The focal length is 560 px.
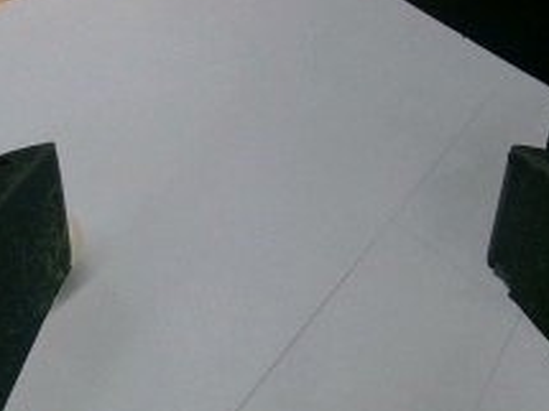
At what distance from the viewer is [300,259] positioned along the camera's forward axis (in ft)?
1.028

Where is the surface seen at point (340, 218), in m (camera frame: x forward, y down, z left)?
(0.342, 0.008, -0.040)

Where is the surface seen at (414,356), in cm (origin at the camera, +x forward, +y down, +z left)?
(29.4, 8.0, -7.4)

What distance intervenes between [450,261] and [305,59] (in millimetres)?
192

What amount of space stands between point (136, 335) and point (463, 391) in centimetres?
17.0

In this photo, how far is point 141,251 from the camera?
28.8 centimetres

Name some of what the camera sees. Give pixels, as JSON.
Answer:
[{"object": "ball", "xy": [77, 254]}]

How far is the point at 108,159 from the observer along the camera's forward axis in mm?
319

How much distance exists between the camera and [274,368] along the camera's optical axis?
0.876 ft

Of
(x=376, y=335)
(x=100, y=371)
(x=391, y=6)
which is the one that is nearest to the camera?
(x=100, y=371)

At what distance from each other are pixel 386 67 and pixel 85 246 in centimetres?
29.1

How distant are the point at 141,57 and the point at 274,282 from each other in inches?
7.54

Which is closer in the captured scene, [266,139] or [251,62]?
[266,139]

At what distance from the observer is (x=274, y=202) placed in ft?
1.098

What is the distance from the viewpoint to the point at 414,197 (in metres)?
0.370

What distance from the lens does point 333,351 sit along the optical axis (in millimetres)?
283

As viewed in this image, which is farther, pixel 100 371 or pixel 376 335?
pixel 376 335

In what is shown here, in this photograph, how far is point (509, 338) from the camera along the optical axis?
0.319 m
